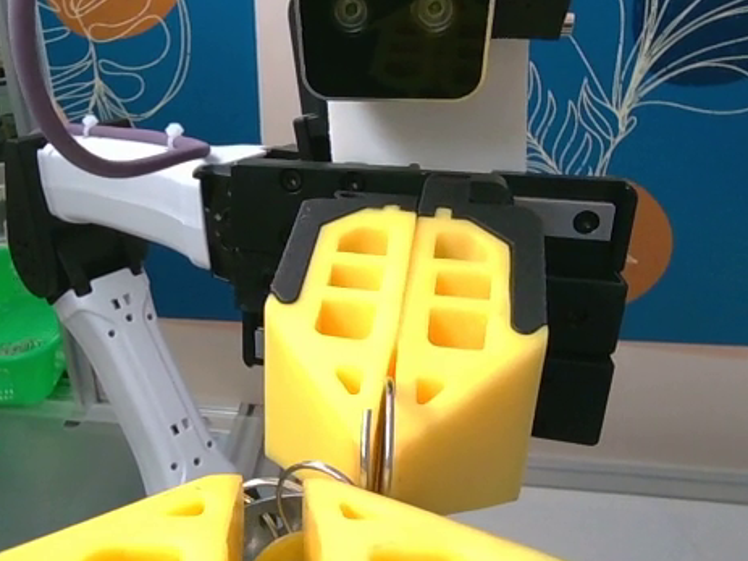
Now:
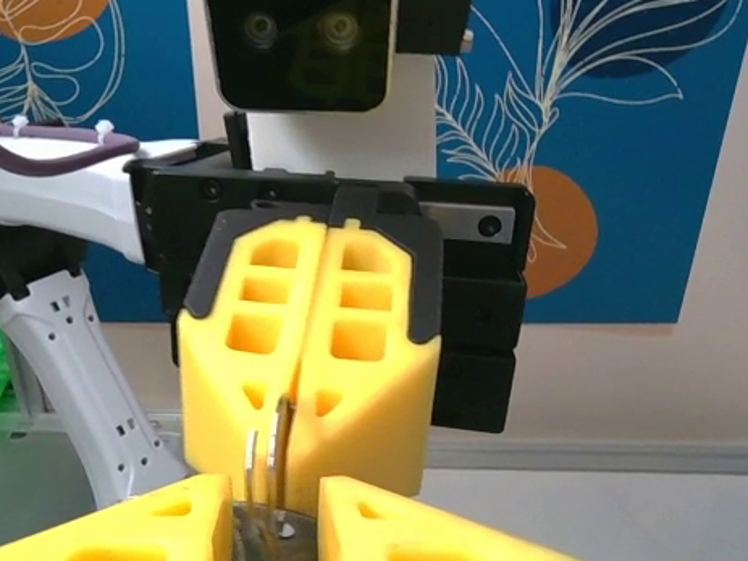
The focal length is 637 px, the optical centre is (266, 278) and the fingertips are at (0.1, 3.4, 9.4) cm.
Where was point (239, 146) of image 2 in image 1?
[310, 150]
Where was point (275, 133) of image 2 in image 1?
[356, 127]
